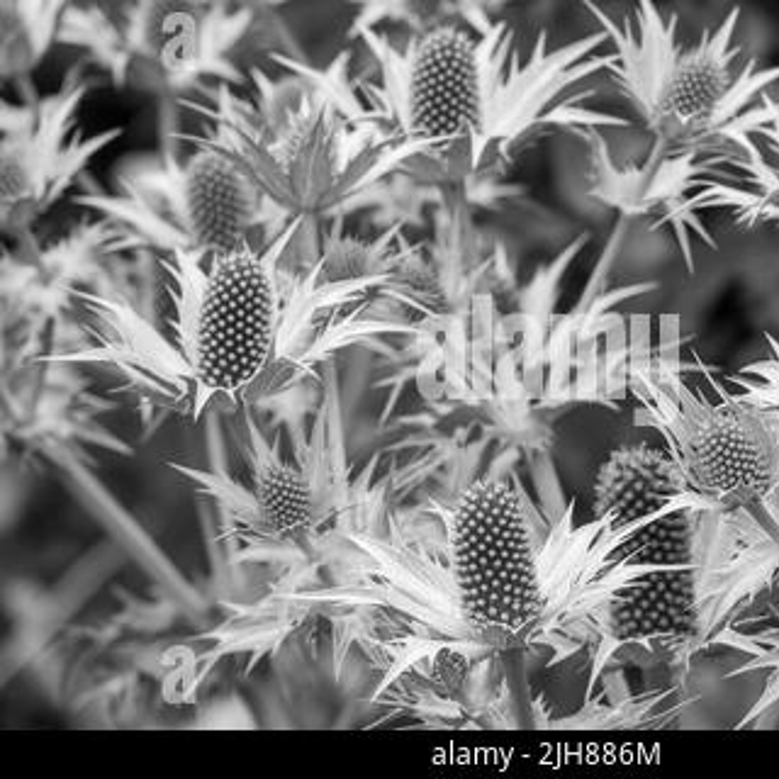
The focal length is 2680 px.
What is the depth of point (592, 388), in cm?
63.0
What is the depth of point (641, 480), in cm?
58.1
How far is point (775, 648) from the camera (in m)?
0.568
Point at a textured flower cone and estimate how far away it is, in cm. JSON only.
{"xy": [648, 546], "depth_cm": 57.7}
